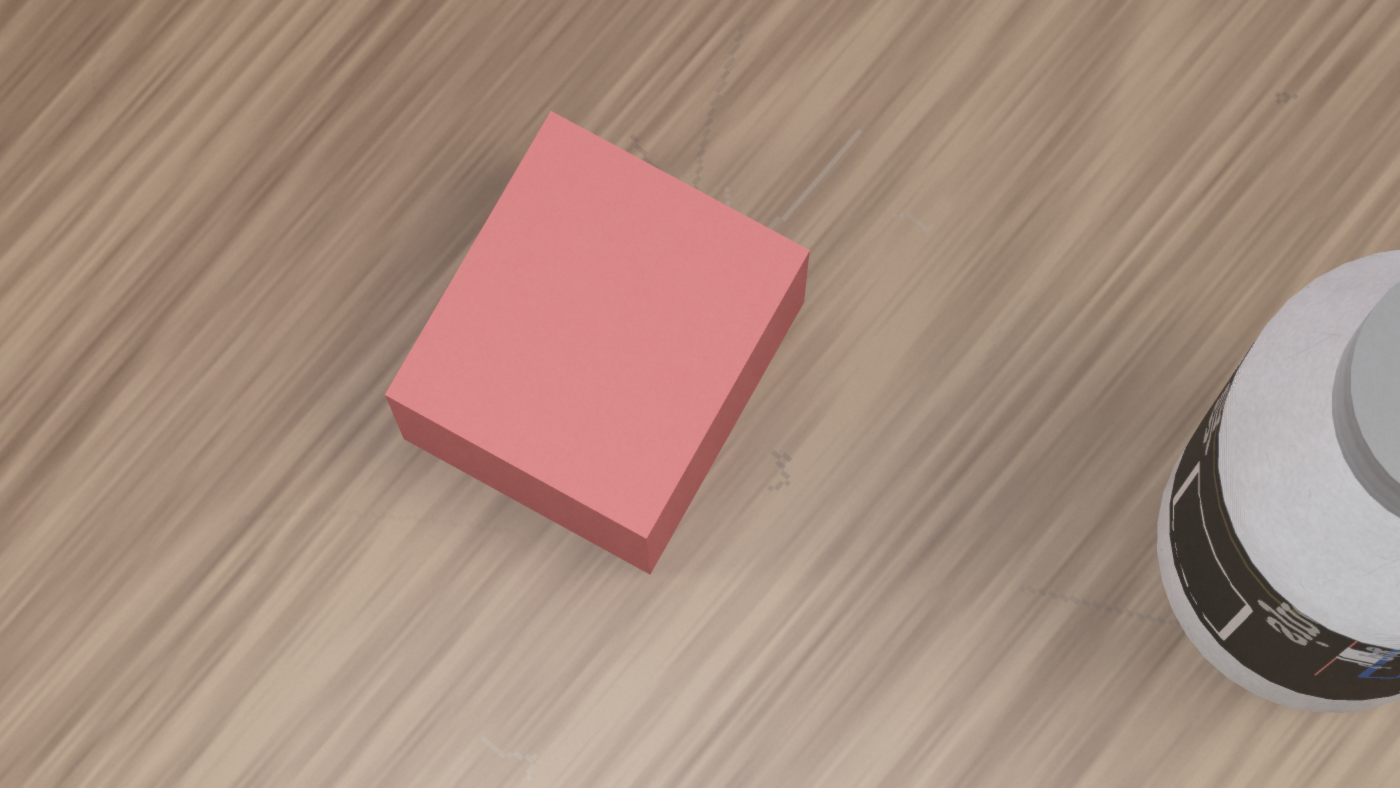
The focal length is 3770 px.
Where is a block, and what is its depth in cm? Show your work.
Location: (599, 342)
Opposite edges: (510, 497), (686, 185)
Apparent span = sqrt((686 - 510)**2 + (497 - 185)**2) = 358 px
Actual span ~ 5.1 cm
Depth = focal length * actual span / apparent span = 3770 * 5.1 / 358 = 53.7 cm
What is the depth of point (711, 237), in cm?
50.4
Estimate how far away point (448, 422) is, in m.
0.50
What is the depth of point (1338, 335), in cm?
43.9
